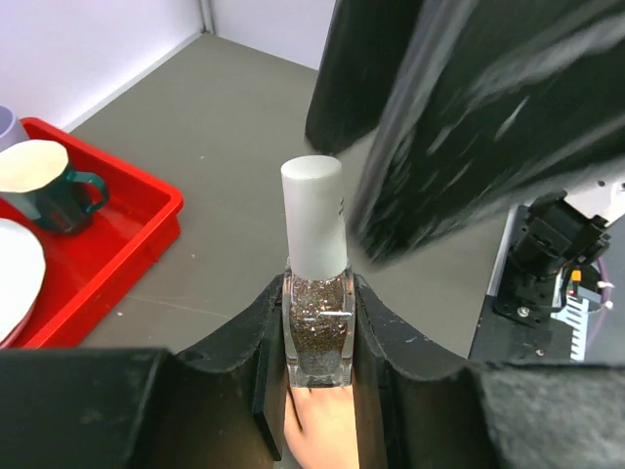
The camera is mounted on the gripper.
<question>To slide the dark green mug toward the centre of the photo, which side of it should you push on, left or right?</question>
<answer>left</answer>
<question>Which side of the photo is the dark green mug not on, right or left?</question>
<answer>right</answer>
